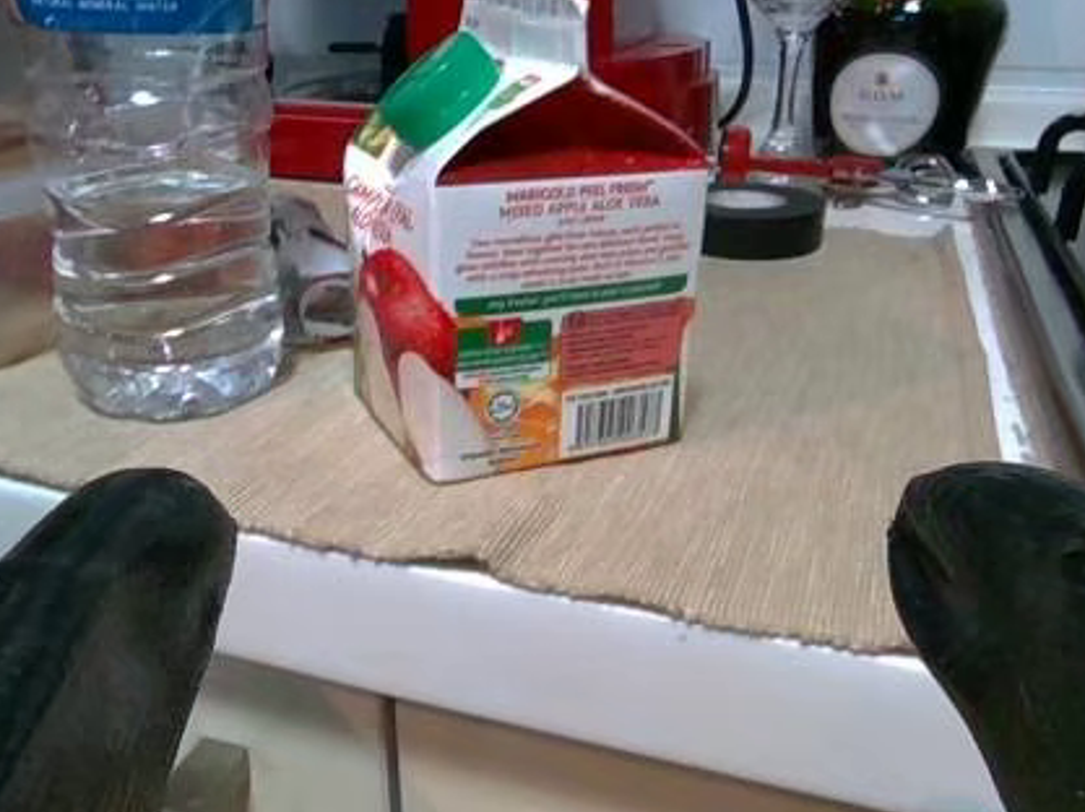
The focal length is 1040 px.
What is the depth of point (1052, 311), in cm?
33.6
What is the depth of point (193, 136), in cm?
25.8
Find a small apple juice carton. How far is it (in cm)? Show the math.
Position in the image: (516, 240)
Opposite edges: (353, 237), (703, 214)
Apparent size = √((703 − 353)² + (237 − 214)²) = 351 px
Actual size ≈ 8.4 cm
Depth = focal length × actual size ÷ apparent size = 1040 × 8.4 ÷ 351 = 24.9 cm
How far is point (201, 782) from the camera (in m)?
0.284
